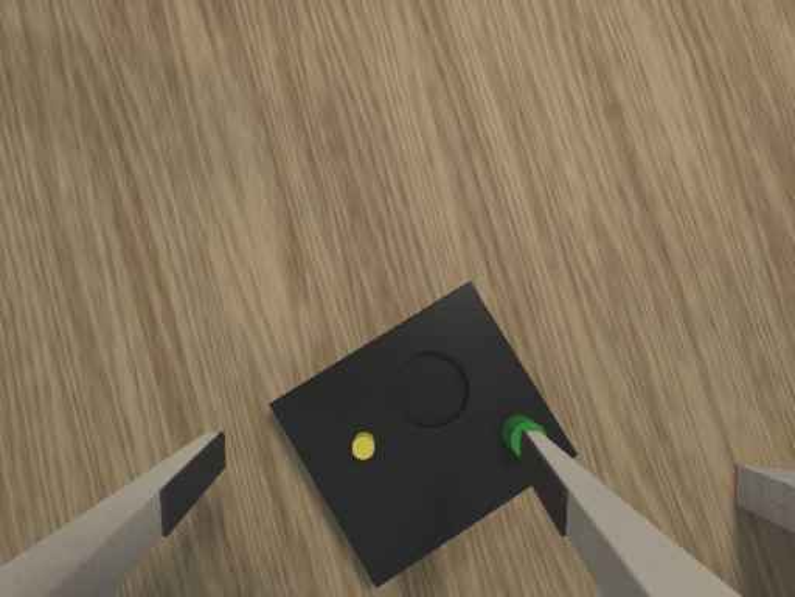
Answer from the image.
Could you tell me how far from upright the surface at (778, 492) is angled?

around 0°

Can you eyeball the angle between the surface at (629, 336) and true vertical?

around 90°

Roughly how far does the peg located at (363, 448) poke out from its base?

around 0.3 inches

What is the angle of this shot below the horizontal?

around 85°

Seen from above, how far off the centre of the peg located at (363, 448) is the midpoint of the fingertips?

around 0.8 inches

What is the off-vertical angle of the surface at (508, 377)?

around 90°

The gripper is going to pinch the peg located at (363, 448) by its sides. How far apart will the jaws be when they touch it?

around 0.5 inches

